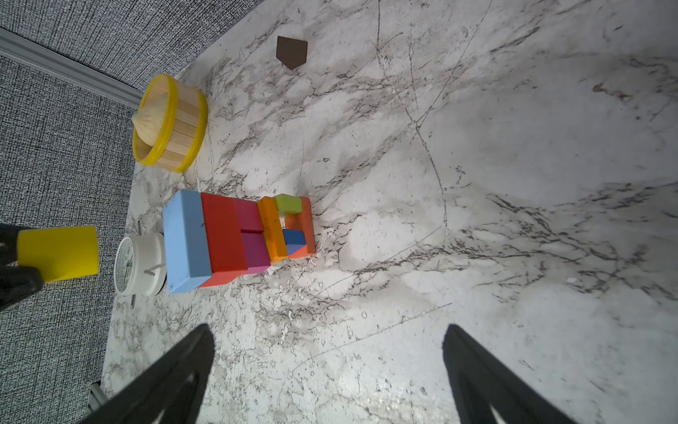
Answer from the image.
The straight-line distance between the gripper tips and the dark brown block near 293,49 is 12.7 inches.
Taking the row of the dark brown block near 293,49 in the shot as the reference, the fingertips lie below it.
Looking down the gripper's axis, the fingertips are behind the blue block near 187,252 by 2.3 inches.
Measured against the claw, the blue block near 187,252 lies left.
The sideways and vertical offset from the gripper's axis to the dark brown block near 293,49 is 1.7 inches to the left and 4.6 inches up.
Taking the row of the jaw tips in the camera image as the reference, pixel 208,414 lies below it.
